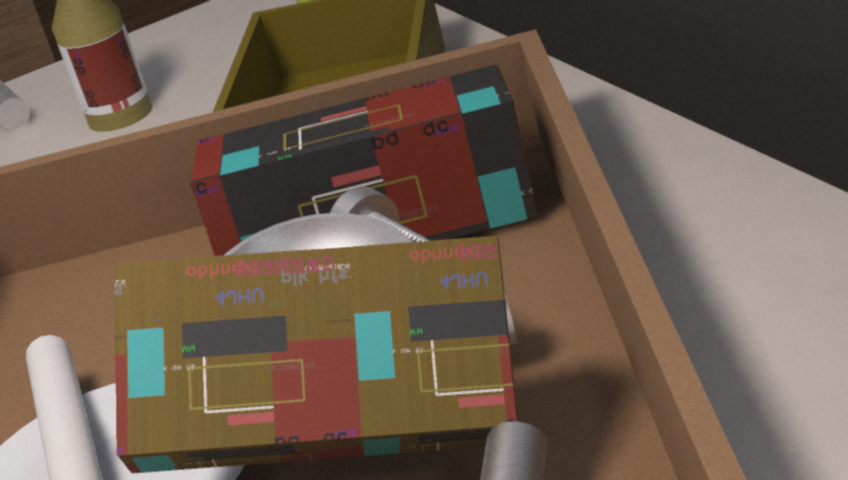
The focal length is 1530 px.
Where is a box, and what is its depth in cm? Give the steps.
Location: (310, 354)
Edges: (115, 369), (509, 340)
Size in the image = √((509 - 115)² + (369 - 340)²) = 395 px
Actual size ≈ 17.6 cm
Distance from the camera = focal length × actual size / size in the image = 1530 × 17.6 / 395 = 68.2 cm
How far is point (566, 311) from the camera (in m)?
0.834
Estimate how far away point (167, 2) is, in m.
3.834
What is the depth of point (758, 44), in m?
1.039
